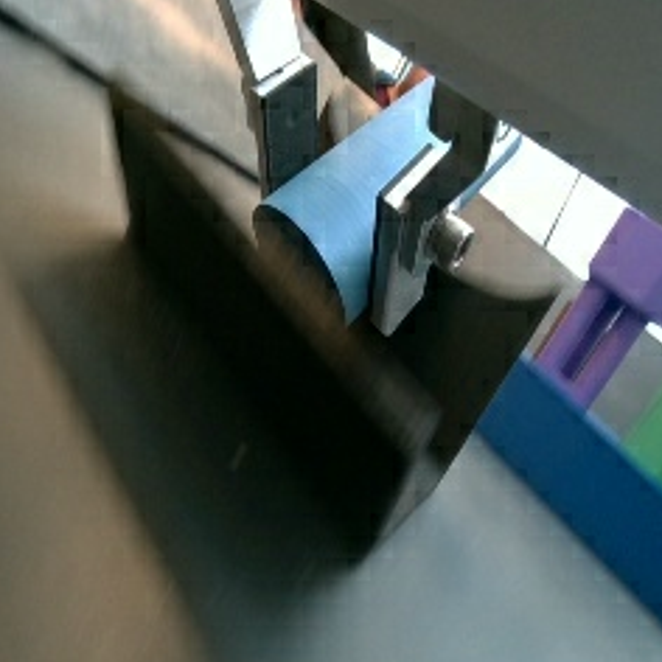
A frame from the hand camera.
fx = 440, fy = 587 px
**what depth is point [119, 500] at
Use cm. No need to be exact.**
It's roughly 8 cm from the lens.

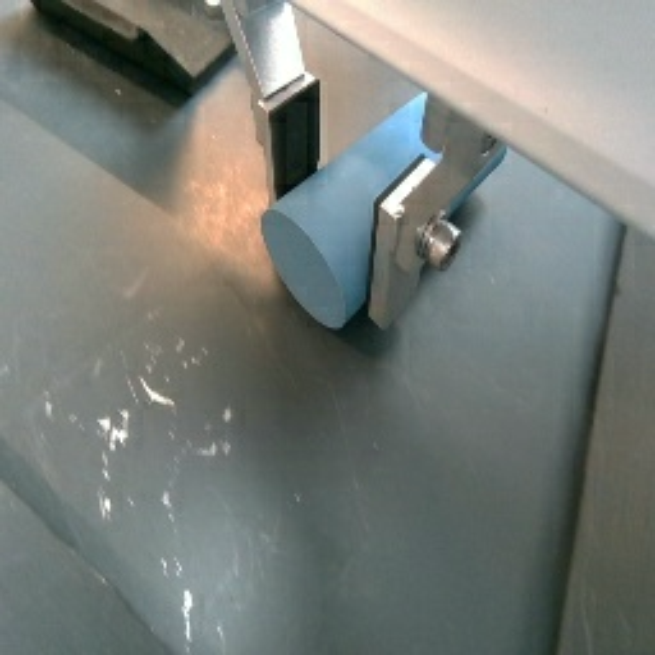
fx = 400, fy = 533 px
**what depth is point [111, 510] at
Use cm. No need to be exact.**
It's roughly 12 cm from the lens.

